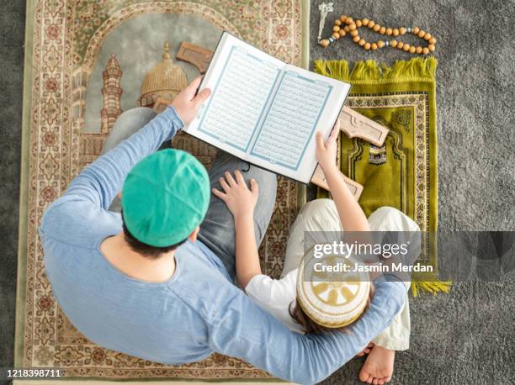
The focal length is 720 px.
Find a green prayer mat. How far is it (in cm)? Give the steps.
Position in the image: (400, 146)
Edges: (375, 62), (429, 291)
Size in the image = √((429 − 375)² + (291 − 62)²) = 235 px
Actual size ≈ 64.0 cm
Distance from the camera = focal length × actual size / size in the image = 720 × 64.0 / 235 = 196.1 cm
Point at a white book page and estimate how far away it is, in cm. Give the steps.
Position in the image: (236, 95)
Edges: (220, 147), (249, 44)
Size in the image = √((249 − 220)² + (147 − 44)²) = 107 px
Actual size ≈ 26.1 cm
Distance from the camera = focal length × actual size / size in the image = 720 × 26.1 / 107 = 175.6 cm
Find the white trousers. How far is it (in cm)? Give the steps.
Position in the image: (331, 223)
Edges: (310, 203), (408, 347)
Size in the image = √((408 − 310)² + (347 − 203)²) = 174 px
Actual size ≈ 44.8 cm
Distance from the camera = focal length × actual size / size in the image = 720 × 44.8 / 174 = 185.4 cm
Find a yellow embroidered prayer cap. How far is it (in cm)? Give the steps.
Position in the image: (331, 290)
Edges: (300, 263), (360, 314)
Size in the image = √((360 − 300)² + (314 − 263)²) = 79 px
Actual size ≈ 15.1 cm
Distance from the camera = focal length × actual size / size in the image = 720 × 15.1 / 79 = 137.6 cm
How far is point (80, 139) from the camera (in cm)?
193.9
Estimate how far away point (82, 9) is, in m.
1.955
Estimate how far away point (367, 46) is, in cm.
197.2
